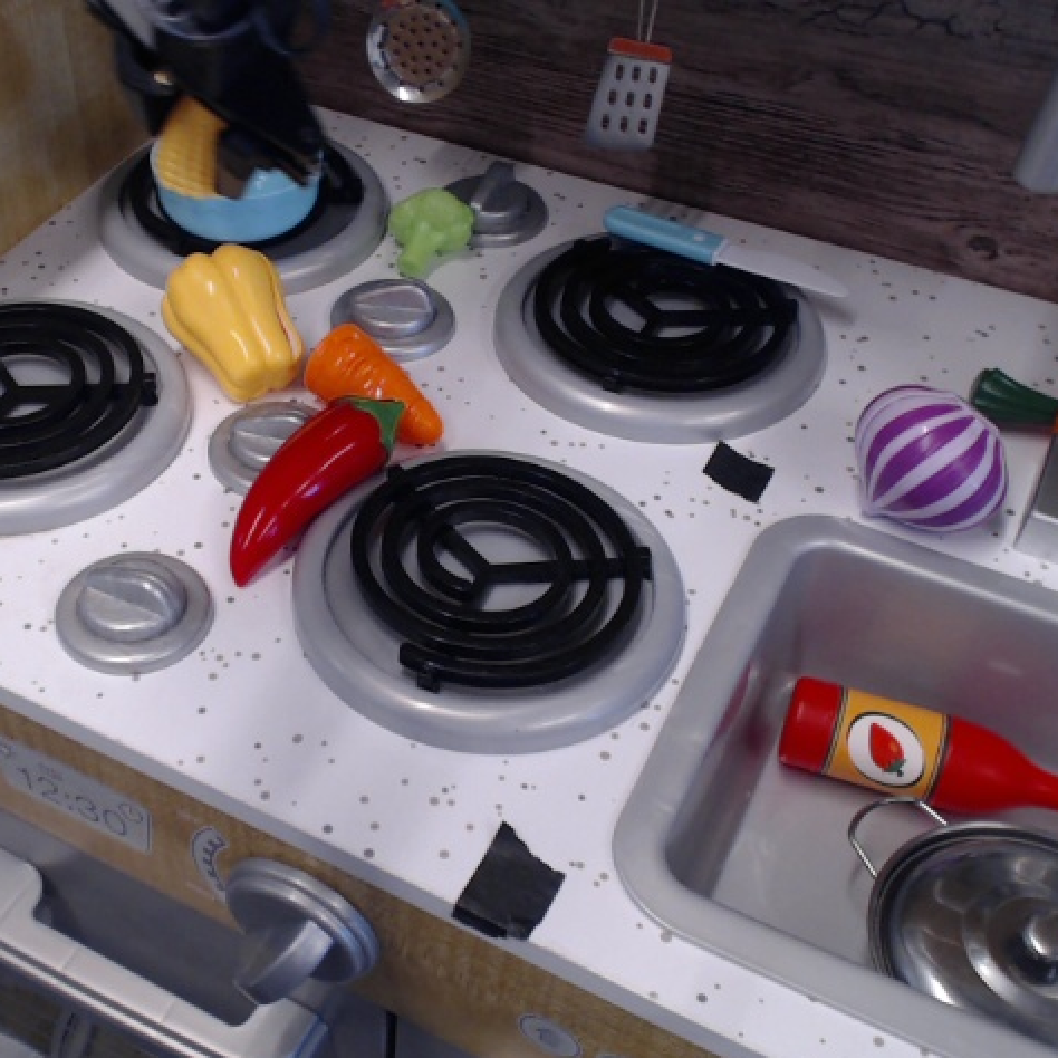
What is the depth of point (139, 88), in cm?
48.3
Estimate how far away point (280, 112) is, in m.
0.459
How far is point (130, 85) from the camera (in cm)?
48.7
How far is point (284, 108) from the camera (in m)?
0.459
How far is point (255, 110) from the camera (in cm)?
45.8
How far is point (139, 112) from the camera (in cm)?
50.9
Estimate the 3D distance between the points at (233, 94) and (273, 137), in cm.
2.0
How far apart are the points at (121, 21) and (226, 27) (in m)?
0.063
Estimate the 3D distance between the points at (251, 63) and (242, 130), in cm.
2.4
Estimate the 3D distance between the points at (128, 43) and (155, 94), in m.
0.028
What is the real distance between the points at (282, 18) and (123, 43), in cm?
6.0
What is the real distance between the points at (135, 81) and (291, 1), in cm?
6.8
